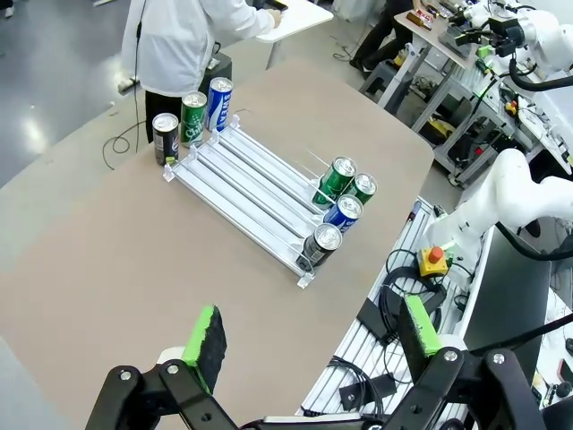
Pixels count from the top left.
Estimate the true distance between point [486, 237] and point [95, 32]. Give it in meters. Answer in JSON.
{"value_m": 3.17}
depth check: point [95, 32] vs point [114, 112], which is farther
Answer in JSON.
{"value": "point [95, 32]"}
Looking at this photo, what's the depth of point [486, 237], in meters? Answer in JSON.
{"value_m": 1.02}
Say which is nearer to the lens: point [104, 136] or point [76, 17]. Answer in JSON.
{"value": "point [104, 136]"}
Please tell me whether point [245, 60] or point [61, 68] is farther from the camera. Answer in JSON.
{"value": "point [245, 60]"}
